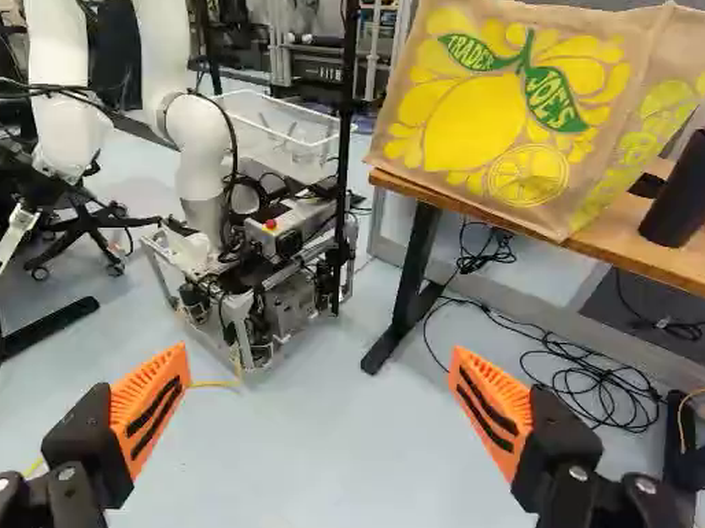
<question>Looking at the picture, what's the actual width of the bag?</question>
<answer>441 millimetres</answer>
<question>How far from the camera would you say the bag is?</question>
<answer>579 millimetres</answer>
